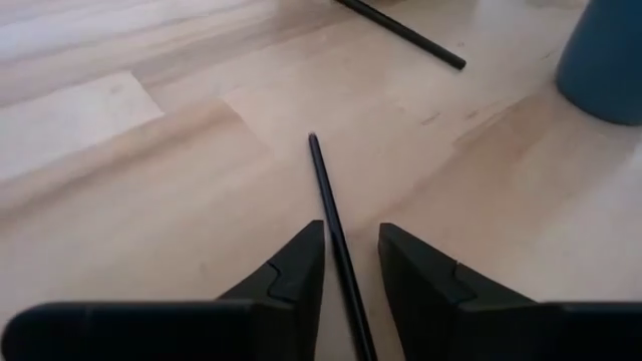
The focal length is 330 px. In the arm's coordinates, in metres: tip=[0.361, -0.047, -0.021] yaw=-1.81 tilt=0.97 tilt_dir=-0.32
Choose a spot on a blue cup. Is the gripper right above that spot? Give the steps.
Blue cup: at (607, 60)
Spot straight below the gripper: (353, 239)
Gap right in the image ~ 0.114 m
Gap up in the image ~ 0.079 m
Image right, in the arm's axes = (cos(yaw), sin(yaw)) = (cos(-1.81), sin(-1.81)) = (-0.237, -0.972)
Image up, in the arm's axes = (-sin(yaw), cos(yaw)) = (0.972, -0.237)
Move = gap right * image right + gap up * image up = 0.114 * (-0.237, -0.972) + 0.079 * (0.972, -0.237) = (0.050, -0.130) m
New position = tip + move = (0.361, -0.047) + (0.050, -0.130) = (0.411, -0.177) m
Length of the move = sqrt(0.050**2 + (-0.130)**2) = 0.139 m
Lined up (within 0.02 m)? 0.139 >= 0.02, so no
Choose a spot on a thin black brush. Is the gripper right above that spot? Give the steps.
Thin black brush: at (323, 181)
Spot straight below the gripper: (353, 239)
Gap right in the image ~ -0.011 m
Gap up in the image ~ 0.021 m
Image right, in the arm's axes = (cos(yaw), sin(yaw)) = (cos(-1.81), sin(-1.81)) = (-0.237, -0.972)
Image up, in the arm's axes = (-sin(yaw), cos(yaw)) = (0.972, -0.237)
Move = gap right * image right + gap up * image up = -0.011 * (-0.237, -0.972) + 0.021 * (0.972, -0.237) = (0.023, 0.006) m
New position = tip + move = (0.361, -0.047) + (0.023, 0.006) = (0.384, -0.041) m
Length of the move = sqrt(0.023**2 + 0.006**2) = 0.024 m
Lined up (within 0.02 m)? 0.024 >= 0.02, so no
